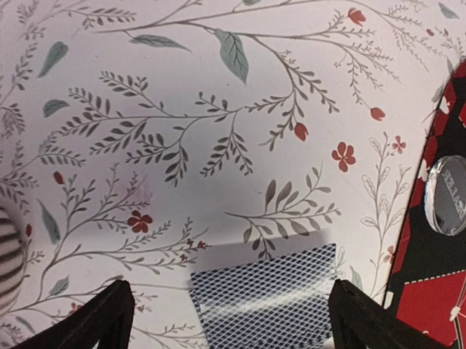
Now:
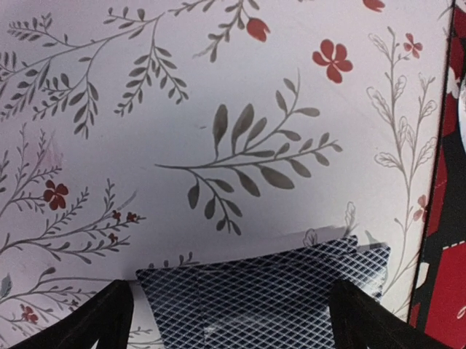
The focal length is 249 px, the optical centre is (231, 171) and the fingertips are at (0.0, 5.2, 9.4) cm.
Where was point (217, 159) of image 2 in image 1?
[265, 213]
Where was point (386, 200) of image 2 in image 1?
[365, 247]
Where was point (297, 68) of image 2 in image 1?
[321, 161]
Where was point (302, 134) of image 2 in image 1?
[318, 203]
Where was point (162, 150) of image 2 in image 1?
[231, 203]
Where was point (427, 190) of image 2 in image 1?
[394, 242]
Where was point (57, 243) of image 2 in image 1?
[132, 257]
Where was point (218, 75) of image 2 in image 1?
[272, 160]
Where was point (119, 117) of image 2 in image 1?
[203, 177]
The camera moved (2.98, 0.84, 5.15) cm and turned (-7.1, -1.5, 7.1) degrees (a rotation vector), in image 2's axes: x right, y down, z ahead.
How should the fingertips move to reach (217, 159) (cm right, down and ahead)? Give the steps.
Match in image 1: (265, 213)
Lens distortion: small
Without the rotation = (265, 213) rotated by (7.1, 1.5, -7.1) degrees = (274, 177)
Shift in x = 274 - 217 = 57 px
Pixels from centre = 274 - 231 = 43 px
Depth = (focal length * move right - pixels from centre * move ahead) / shift = (249 * 2.98 - 43 * 5.15) / 57 = (742.02 - 221.45) / 57 = 520.57 / 57 = 9.1 cm
Right of the camera = (x - centre x) * depth / focal length = (217 - 231) * 9.1 / 249 = -0.5 cm
Down from the camera = (y - centre y) * depth / focal length = (159 - 171) * 9.1 / 249 = -0.4 cm
From the fingertips = (right, down, depth) - fingertips = (-0.5, -0.4, 9.1) - (0.0, 5.2, 9.4) = (-0.5, -5.6, -0.3) cm
Would closing now pinch that exact spot? no
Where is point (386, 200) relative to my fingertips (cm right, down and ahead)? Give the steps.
Match in image 1: (365, 247)
Lens distortion: too large to triangulate
Estimated depth ~ 9.0 cm
Right of the camera ~ 6.5 cm
Down from the camera ~ 1.2 cm
From the fingertips = (right, down, depth) - fingertips = (6.5, 1.2, 9.0) - (0.0, 5.2, 9.4) = (6.5, -4.0, -0.4) cm
Would closing now pinch that exact spot? no
